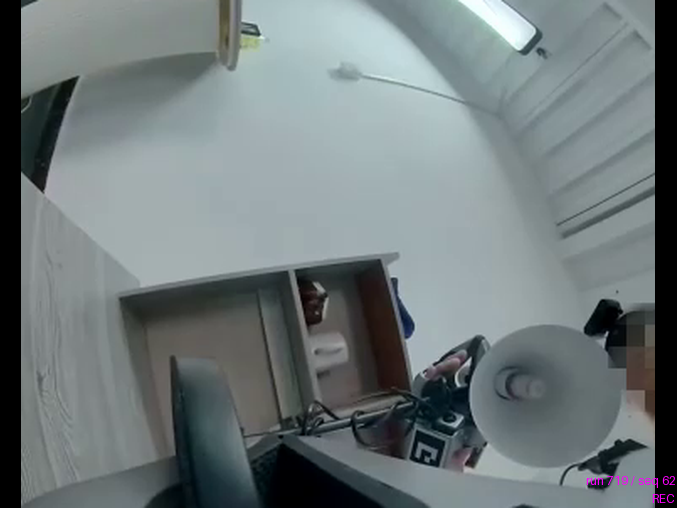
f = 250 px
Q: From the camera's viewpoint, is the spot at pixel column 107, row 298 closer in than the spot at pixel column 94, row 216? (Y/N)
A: Y
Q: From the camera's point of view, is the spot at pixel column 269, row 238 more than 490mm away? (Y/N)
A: Y
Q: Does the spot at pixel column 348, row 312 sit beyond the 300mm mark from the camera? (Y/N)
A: Y
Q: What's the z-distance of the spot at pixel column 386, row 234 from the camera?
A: 864mm
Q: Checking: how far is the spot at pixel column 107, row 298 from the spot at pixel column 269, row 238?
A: 443mm
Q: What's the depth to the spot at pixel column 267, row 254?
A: 670mm
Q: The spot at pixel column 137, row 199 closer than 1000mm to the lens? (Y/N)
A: Y
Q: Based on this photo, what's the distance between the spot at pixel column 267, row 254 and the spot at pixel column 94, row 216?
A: 521mm
